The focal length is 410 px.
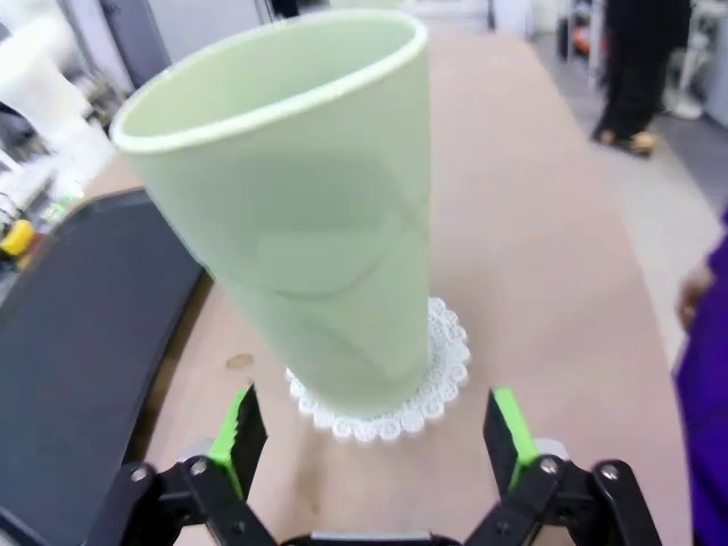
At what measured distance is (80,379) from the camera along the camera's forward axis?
0.23 metres

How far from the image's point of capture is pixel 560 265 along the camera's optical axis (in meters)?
0.23

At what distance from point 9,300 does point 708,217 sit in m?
2.11

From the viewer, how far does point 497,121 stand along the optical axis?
0.35 meters

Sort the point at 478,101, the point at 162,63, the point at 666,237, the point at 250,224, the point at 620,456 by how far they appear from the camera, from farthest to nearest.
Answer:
the point at 162,63 > the point at 666,237 > the point at 478,101 > the point at 620,456 > the point at 250,224

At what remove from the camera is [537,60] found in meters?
0.45

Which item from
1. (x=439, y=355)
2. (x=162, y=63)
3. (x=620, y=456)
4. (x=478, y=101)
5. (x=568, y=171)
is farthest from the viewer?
(x=162, y=63)

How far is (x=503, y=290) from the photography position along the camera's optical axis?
22.6 cm

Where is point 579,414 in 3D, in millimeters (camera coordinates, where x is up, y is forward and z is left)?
(-60, 171, -100)

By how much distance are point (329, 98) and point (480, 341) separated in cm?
16.6

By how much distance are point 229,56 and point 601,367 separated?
212 millimetres

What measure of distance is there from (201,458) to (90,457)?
164 mm

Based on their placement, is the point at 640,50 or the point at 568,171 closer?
the point at 568,171

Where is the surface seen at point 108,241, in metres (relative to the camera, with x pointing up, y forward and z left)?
(0.042, 0.337, 0.244)

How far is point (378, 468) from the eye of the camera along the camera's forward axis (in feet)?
0.57

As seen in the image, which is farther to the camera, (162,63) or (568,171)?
(162,63)

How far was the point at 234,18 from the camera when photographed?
321.4 centimetres

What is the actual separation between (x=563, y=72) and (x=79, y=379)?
3.12 meters

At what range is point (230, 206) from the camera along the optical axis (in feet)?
0.26

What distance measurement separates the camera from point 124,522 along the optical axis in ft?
0.23

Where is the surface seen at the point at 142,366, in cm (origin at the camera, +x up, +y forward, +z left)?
(-5.1, 23.1, 14.1)

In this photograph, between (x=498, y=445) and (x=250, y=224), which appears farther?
(x=498, y=445)

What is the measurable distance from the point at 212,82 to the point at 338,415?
6.06 inches
